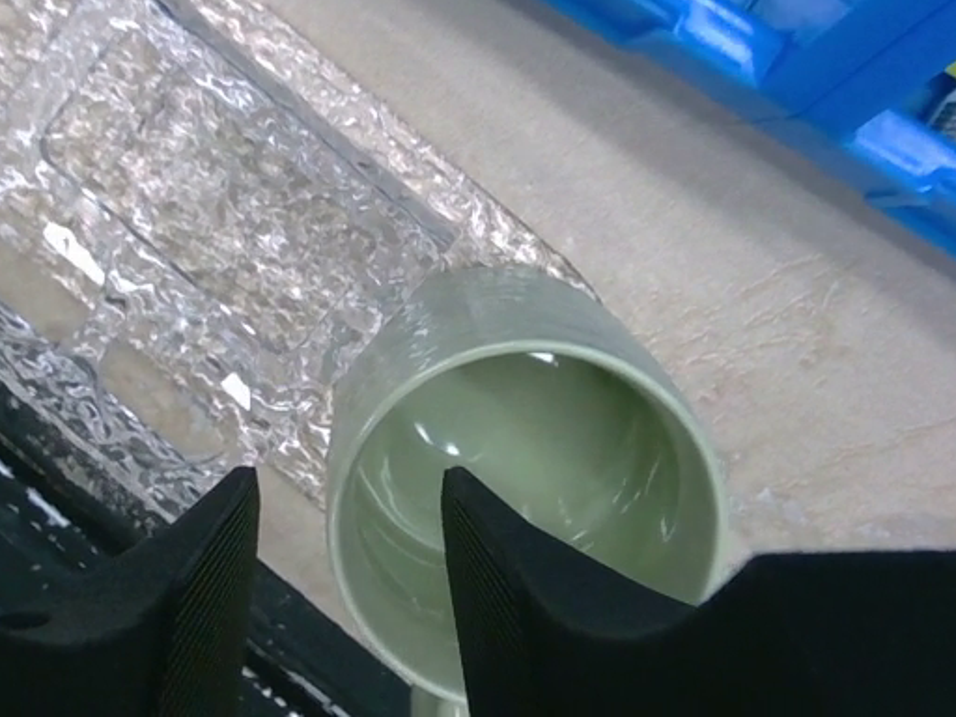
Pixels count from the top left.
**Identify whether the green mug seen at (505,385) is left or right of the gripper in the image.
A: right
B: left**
A

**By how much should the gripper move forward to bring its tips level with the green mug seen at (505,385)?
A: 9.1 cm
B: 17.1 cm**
A

